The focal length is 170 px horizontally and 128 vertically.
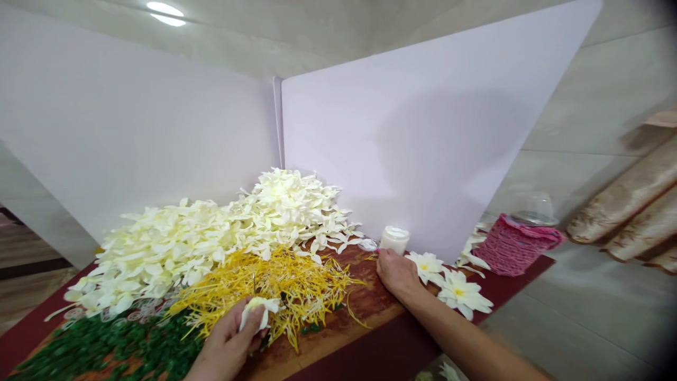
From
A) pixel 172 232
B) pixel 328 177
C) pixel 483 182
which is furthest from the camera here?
pixel 328 177

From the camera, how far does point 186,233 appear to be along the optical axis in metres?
0.369

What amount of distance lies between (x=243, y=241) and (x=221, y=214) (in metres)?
0.114

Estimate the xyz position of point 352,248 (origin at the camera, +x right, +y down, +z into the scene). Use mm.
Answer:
(64, 223, 477)

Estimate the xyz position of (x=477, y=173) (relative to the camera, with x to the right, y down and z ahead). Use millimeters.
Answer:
(284, -43, 321)

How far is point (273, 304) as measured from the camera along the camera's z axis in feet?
0.817

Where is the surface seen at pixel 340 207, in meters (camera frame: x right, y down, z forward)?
(0.033, 0.075, 0.549)

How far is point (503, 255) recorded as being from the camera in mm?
374

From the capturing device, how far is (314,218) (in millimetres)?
483

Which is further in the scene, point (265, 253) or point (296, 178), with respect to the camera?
point (296, 178)

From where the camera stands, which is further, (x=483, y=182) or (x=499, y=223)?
(x=499, y=223)

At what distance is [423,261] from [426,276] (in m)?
0.041

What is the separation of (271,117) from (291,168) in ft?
0.775

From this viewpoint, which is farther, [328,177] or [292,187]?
[328,177]

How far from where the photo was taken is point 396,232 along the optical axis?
446mm

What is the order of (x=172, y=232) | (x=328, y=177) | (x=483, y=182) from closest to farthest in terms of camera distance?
(x=483, y=182), (x=172, y=232), (x=328, y=177)

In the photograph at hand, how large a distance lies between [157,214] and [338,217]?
457mm

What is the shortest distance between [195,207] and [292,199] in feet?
0.814

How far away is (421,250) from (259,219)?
0.447 m

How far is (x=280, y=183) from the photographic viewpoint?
18.09 inches

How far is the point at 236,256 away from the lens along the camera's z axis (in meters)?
0.357

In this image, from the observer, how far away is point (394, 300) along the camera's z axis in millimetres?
326

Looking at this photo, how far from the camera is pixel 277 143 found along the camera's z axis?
603 mm
